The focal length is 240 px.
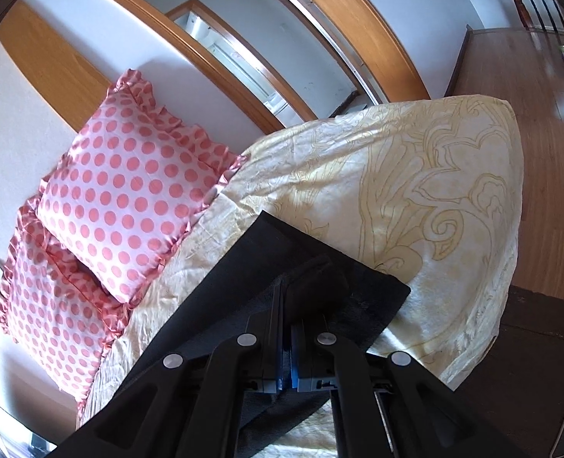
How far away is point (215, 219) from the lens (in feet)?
1.292

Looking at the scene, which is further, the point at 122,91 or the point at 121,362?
the point at 122,91

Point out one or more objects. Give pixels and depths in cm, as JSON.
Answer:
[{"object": "bed", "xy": [422, 182], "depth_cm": 14.9}, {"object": "polka-dot pillows", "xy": [125, 197], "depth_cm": 43.0}]

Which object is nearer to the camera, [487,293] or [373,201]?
[487,293]

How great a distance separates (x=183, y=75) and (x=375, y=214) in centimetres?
71.9

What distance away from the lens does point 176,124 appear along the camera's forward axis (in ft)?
1.814

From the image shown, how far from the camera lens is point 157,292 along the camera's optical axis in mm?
393

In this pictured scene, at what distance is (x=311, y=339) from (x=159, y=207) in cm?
46.9

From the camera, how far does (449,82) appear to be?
1375mm

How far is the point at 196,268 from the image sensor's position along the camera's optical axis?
31.7cm

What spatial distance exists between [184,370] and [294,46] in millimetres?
2953

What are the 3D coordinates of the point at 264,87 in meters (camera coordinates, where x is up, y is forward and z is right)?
(1.485, 2.194, -0.196)

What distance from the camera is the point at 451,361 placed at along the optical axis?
0.079 m

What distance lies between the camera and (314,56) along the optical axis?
89.19 inches

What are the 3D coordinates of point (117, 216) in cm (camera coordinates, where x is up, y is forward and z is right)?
(3.0, 42.7, -35.3)

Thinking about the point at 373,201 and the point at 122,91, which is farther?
the point at 122,91

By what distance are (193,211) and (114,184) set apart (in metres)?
0.195

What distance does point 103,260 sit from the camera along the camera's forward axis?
1.432 feet
